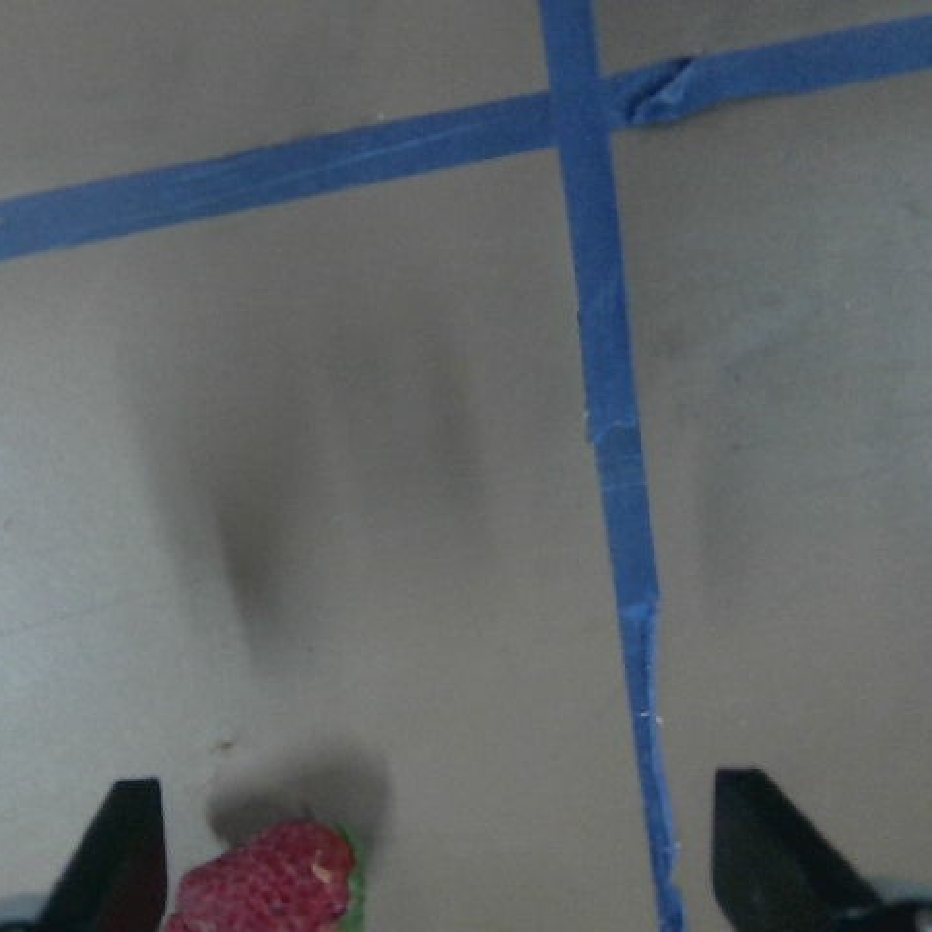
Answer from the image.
> how far left right up down to get on the strawberry
a. 1.0 inches left and 0.9 inches up
b. 1.0 inches left and 0.9 inches down
c. 1.0 inches right and 0.9 inches down
d. 1.0 inches right and 0.9 inches up
b. 1.0 inches left and 0.9 inches down
> How much reach is still needed along the approach axis to get level with the strawberry?
0.4 inches
